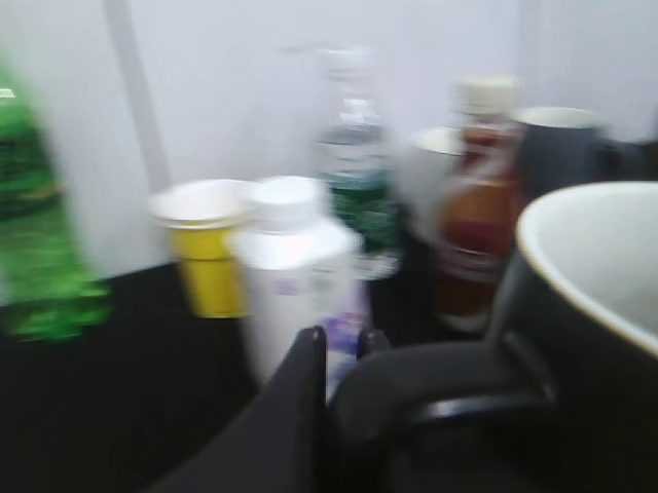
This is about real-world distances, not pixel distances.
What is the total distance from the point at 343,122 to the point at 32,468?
0.275 meters

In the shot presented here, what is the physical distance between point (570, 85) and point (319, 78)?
330mm

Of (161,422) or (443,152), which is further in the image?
(443,152)

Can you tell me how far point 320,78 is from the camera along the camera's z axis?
441 mm

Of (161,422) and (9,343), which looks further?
(9,343)

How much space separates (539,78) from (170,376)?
0.492 m

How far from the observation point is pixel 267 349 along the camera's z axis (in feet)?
0.882

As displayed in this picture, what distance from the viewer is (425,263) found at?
416mm

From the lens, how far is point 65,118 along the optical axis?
36.2 centimetres

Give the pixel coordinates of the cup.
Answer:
[596,309]

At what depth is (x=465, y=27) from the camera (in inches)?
19.42

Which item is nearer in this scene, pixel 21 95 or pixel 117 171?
pixel 21 95

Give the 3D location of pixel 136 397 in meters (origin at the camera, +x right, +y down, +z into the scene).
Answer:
(-0.111, 0.097, 0.294)

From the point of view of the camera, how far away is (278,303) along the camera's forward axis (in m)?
0.243

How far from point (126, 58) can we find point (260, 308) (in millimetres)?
225

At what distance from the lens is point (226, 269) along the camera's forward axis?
0.341 metres

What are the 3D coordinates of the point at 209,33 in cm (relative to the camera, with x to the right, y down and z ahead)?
(-9.1, -14.9, 38.6)

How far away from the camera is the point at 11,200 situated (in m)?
0.302
